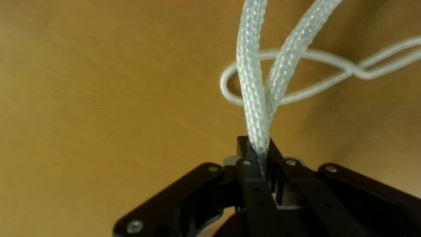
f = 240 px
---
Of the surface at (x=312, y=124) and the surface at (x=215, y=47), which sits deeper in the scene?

the surface at (x=312, y=124)

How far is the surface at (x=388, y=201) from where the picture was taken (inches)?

3.8 inches

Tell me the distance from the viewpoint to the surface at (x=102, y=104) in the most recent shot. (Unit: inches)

8.5 inches

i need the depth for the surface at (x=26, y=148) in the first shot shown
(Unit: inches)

8.9 inches

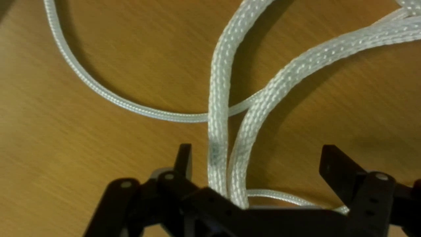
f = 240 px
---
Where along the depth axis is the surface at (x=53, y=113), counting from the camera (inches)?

7.1 inches

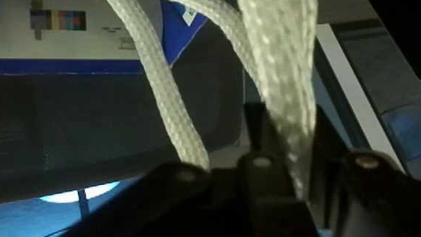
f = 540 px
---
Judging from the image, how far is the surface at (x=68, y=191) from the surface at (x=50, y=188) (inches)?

0.9 inches

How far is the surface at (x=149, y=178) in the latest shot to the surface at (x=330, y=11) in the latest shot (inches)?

109.2 inches

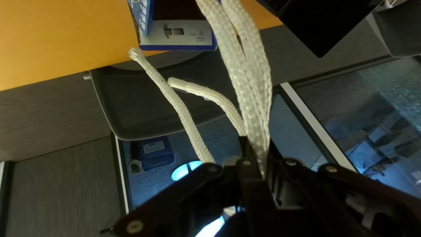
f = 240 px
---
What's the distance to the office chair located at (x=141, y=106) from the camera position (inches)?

30.7 inches

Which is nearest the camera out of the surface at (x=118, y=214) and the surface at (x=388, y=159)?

the surface at (x=118, y=214)

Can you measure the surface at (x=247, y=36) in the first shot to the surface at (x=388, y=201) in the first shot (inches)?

4.2 inches

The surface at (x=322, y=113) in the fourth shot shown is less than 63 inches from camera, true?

nope

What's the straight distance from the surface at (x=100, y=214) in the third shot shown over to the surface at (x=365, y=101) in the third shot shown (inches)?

108.3 inches

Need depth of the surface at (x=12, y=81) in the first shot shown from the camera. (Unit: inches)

7.9 inches

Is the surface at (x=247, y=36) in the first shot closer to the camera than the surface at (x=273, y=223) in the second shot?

nope

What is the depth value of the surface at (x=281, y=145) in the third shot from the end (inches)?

7.3 inches

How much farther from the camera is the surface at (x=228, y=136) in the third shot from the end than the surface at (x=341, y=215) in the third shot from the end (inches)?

3.6 inches

